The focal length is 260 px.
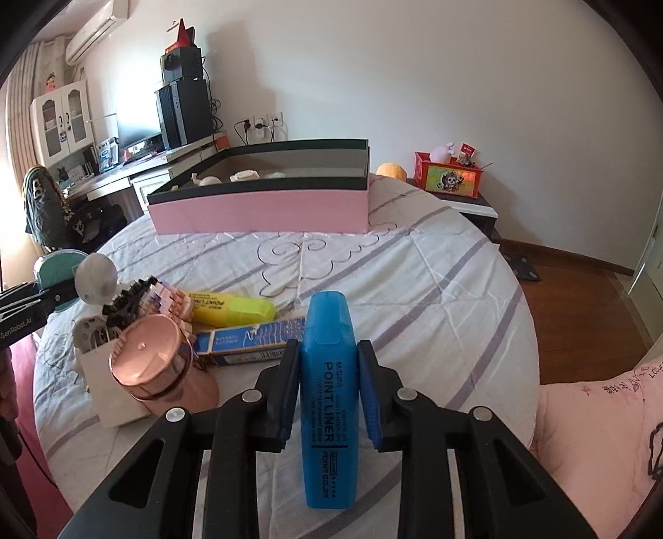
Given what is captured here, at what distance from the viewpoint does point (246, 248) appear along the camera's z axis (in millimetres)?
248

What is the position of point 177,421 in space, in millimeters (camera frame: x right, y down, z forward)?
(-46, 43, 61)

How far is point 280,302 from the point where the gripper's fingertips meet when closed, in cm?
7.3

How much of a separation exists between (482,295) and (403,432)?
0.15 meters

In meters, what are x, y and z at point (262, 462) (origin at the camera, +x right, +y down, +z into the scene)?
(-0.032, 0.088, 0.101)

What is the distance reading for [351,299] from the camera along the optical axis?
184mm

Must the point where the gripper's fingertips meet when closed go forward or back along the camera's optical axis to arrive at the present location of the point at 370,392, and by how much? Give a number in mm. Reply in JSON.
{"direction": "back", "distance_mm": 44}

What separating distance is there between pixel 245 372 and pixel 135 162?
1.61 m

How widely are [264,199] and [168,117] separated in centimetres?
125.4

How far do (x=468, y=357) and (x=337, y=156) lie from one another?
0.40 m

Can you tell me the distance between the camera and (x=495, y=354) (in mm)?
136

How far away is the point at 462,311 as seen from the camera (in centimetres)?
16.7

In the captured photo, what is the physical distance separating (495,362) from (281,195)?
0.23 meters

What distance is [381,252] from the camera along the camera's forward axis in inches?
8.95

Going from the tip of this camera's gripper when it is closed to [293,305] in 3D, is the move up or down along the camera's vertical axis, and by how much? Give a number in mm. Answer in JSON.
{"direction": "up", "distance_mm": 21}

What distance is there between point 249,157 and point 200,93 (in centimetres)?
111.5

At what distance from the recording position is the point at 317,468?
84mm

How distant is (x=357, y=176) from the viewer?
0.735 feet

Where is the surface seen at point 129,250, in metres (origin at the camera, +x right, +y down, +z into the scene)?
(-0.267, -0.045, 0.269)

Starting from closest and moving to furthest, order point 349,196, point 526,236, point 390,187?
1. point 349,196
2. point 390,187
3. point 526,236

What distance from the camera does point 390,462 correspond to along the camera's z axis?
0.10 m

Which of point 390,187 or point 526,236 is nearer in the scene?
point 390,187

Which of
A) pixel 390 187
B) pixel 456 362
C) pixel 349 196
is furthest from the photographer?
pixel 390 187

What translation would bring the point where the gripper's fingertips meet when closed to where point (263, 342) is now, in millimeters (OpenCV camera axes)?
(-39, -2, 17)

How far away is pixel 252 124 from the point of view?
123.4 centimetres

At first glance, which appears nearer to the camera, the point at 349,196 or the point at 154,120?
the point at 349,196
